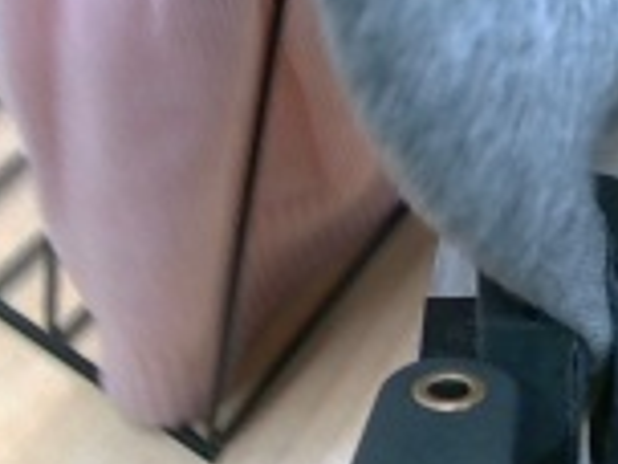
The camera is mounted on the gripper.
Seen from the camera, the spot at 424,234 lies at a depth of 0.303 m.
The distance from the camera to the spot at 58,396 comes out to 0.286 m.
Subtracting the depth of the spot at 54,30 from that of the spot at 176,229 gives 0.031 m.
